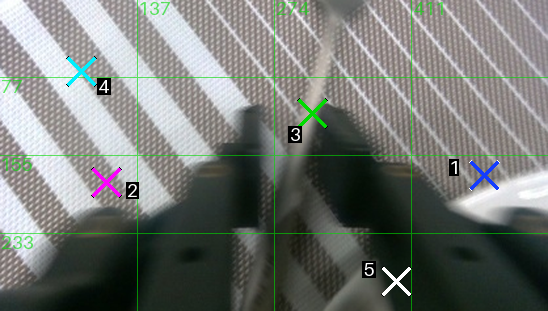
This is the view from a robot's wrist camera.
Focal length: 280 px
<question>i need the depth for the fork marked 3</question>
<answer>Approx. 10.6 centimetres.</answer>
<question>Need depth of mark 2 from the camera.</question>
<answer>Approx. 10.1 centimetres.</answer>
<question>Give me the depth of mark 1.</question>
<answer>Approx. 10.9 centimetres.</answer>
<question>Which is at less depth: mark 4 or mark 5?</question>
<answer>Mark 5.</answer>
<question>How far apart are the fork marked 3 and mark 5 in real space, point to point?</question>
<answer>Approx. 6.2 centimetres.</answer>
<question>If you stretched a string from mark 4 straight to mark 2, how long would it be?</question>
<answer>Approx. 4.3 centimetres.</answer>
